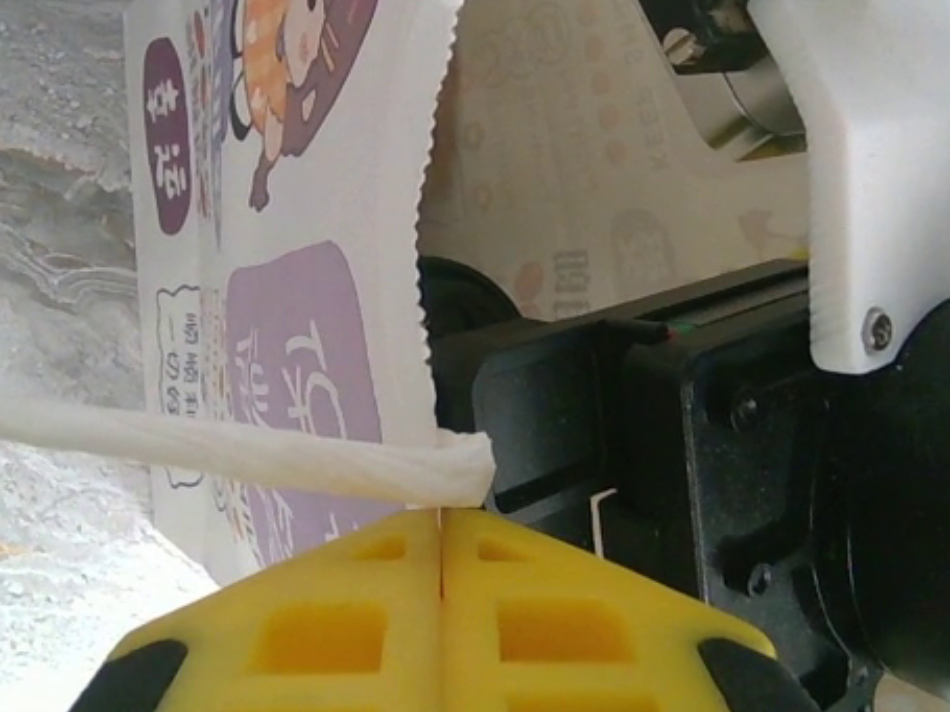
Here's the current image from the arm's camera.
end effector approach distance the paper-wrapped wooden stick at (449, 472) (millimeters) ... 6
